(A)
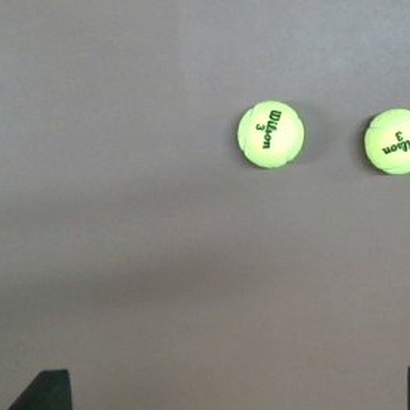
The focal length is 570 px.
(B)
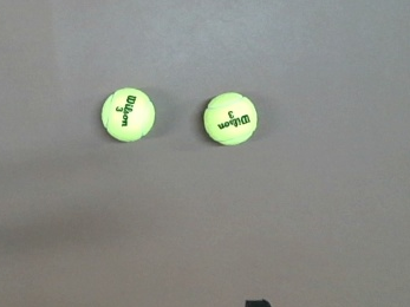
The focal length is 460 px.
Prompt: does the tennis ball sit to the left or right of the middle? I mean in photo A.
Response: right

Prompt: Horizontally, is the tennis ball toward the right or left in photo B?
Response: left

